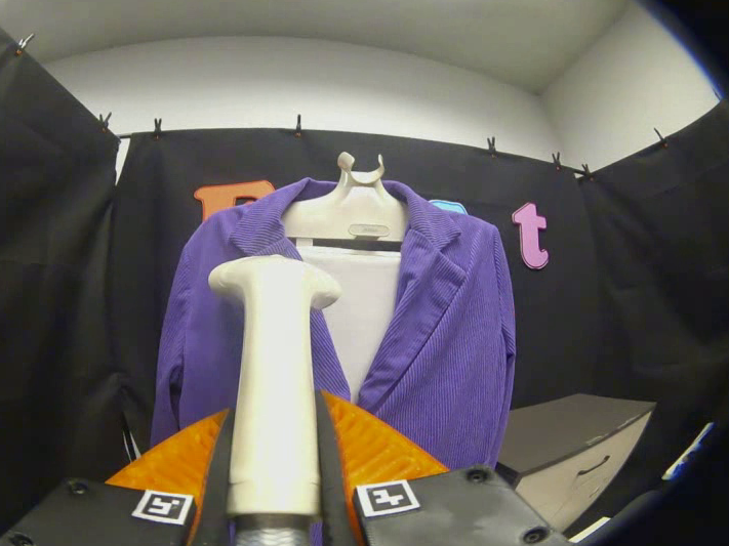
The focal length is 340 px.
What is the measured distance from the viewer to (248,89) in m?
1.725

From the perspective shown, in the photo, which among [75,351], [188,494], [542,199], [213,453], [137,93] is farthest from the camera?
[137,93]

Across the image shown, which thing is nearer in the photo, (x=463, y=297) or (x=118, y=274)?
(x=463, y=297)

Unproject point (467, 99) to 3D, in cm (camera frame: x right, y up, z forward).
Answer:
(85.4, 142.5, 210.2)

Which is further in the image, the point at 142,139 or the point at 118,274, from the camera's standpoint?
the point at 142,139

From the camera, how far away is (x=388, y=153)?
1.237 meters

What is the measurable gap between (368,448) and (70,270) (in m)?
1.058

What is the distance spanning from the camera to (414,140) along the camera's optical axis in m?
1.289

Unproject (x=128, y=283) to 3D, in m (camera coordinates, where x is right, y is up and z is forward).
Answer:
(-0.792, -0.044, 0.938)

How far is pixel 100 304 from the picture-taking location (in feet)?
2.788

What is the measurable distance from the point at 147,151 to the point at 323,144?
721 millimetres

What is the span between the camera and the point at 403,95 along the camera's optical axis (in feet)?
6.459

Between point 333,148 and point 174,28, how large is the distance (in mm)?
2046

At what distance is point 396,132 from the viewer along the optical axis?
1290 mm

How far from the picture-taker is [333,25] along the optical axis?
1811mm

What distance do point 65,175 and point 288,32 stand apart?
7.033ft

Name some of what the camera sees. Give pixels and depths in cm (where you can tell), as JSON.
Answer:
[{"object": "pale hanger", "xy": [347, 210]}, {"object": "small square marker", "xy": [387, 498], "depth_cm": 6.3}, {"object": "white panel", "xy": [365, 301], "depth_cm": 37.6}, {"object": "garment steamer", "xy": [276, 369], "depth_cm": 11.7}]

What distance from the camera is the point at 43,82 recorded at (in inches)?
18.25
